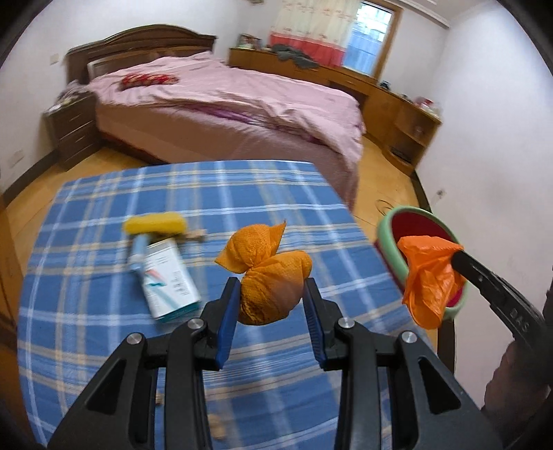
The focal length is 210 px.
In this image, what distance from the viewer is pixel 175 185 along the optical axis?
0.323 m

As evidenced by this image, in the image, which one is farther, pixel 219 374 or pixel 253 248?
pixel 219 374

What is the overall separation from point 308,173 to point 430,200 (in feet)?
5.541

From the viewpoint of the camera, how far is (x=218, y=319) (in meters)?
0.081

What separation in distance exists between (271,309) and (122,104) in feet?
4.948

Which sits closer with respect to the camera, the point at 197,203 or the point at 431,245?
the point at 431,245

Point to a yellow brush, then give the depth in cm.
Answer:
(154,225), 21.7 cm

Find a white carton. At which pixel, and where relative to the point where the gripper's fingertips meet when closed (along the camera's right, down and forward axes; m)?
(169, 273), offset (-0.108, 0.012, 0.069)

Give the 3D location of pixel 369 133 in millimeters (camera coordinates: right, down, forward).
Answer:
(1343, -1346, 2570)

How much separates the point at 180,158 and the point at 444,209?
184.6 centimetres

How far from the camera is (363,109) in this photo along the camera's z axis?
8.028 feet

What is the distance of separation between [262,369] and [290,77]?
3334 millimetres

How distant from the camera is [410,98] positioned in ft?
7.416

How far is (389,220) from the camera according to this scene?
0.337 m

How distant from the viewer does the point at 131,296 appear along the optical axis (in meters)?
0.188

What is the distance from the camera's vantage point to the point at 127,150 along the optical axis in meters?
1.174

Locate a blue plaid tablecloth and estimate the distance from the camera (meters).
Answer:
[104,329], 0.152 meters

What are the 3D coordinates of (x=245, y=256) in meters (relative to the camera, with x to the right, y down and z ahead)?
(-0.018, 0.017, 0.130)

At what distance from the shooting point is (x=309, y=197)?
14.62 inches

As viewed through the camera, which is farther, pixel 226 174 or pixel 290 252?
pixel 226 174
